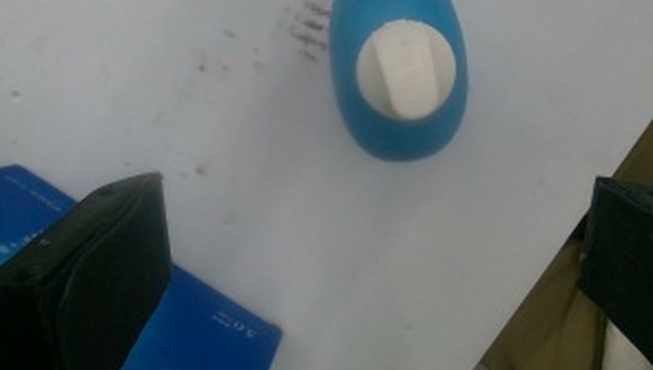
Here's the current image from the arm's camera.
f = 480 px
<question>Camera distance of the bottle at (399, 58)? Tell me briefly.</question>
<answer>Its depth is about 15.0cm.</answer>
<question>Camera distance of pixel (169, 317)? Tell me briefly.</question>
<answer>Its depth is about 31.6cm.</answer>
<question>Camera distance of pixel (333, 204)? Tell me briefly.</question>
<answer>Its depth is about 36.1cm.</answer>
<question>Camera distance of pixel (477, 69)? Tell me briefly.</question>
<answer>Its depth is about 33.7cm.</answer>
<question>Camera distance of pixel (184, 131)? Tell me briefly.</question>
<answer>Its depth is about 35.9cm.</answer>
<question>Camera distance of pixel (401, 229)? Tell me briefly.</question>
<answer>Its depth is about 36.1cm.</answer>
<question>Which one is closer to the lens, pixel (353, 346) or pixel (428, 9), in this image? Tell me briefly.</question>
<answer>Pixel (428, 9) is closer to the camera.</answer>
